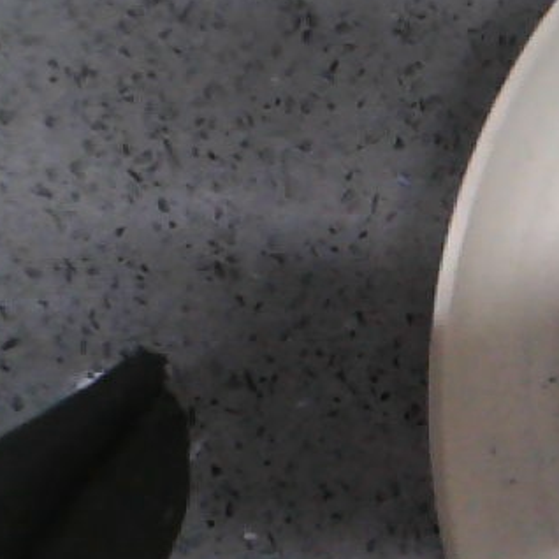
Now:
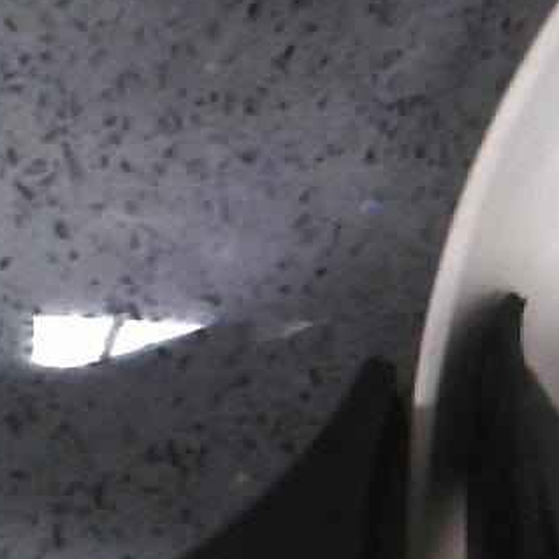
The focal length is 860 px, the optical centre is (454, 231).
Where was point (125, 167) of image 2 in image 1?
[211, 156]
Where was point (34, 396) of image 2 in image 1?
[142, 335]
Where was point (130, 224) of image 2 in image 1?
[215, 199]
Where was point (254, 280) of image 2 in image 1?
[310, 242]
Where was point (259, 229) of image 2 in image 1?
[314, 202]
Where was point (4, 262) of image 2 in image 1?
[120, 231]
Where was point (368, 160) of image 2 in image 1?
[397, 147]
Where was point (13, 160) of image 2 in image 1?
[126, 153]
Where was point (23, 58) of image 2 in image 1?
[135, 76]
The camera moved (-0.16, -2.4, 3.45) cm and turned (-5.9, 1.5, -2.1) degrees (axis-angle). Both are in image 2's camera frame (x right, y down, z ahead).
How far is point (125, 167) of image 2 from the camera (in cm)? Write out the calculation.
Same point in image 1: (211, 156)
Lens distortion: small
With the camera's turn undone = (211, 156) rotated by (5.9, -1.5, 2.1) degrees = (187, 55)
Parallax in y = 55 − 167 = -112 px
Pixels from centre = 55 − 231 = -176 px
Depth = (focal length × move down − pixels from centre × move ahead) / parallax = (860 × (-2.4) − (-176) × 3.45) / (-112) = (-2064 − (-607.2)) / (-112) = -1456.8 / (-112) = 13.0 cm
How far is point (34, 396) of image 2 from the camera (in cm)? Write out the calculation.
Same point in image 1: (142, 335)
Lens distortion: small
With the camera's turn undone = (142, 335) rotated by (5.9, -1.5, 2.1) degrees = (116, 235)
Parallax in y = 235 − 396 = -161 px
Pixels from centre = 235 − 231 = 4 px
Depth = (focal length × move down − pixels from centre × move ahead) / parallax = (860 × (-2.4) − 4 × 3.45) / (-161) = (-2064 − 13.8) / (-161) = -2077.8 / (-161) = 12.9 cm
